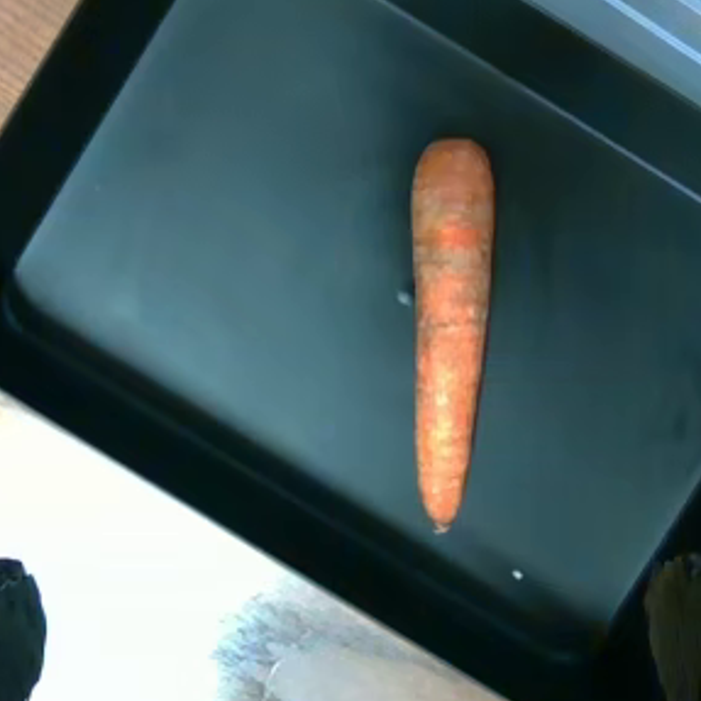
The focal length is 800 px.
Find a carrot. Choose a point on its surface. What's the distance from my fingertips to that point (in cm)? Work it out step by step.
Where the fingertips would meet: pixel (332, 599), depth ≈ 9.5 cm
Carrot: pixel (450, 191), depth ≈ 25.3 cm
Forward = object depth - fingertip depth = 25.3 - 9.5 = 15.8 cm
Right of the fingertips ≈ 3.6 cm
Down from the fingertips ≈ -7.4 cm
Distance = √(forward² + right² + down²) = √(15.8² + 3.6² + (-7.4)²) = 17.8 cm
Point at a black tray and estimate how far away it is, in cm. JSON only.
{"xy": [169, 267], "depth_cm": 27.9}
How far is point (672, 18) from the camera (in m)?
0.198
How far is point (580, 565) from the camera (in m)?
0.282
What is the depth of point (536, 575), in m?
0.282
